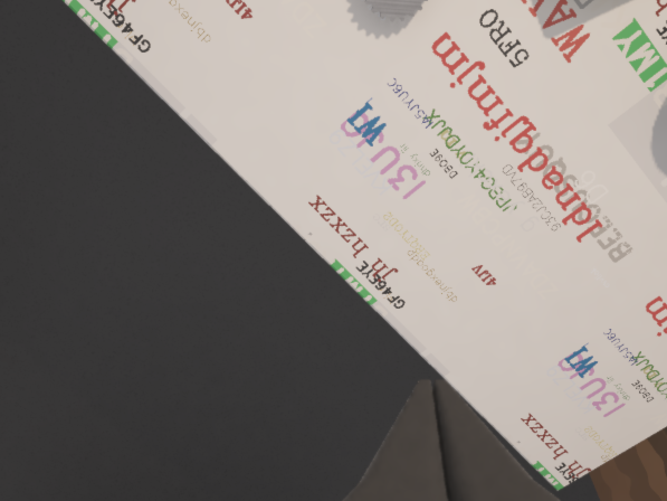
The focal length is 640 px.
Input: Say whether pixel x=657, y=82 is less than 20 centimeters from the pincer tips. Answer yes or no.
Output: no
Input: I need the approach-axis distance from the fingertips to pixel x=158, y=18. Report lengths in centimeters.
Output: 28.8
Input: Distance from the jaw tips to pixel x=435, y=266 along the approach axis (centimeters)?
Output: 25.4
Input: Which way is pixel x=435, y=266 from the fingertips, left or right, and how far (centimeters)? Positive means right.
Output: +3.6
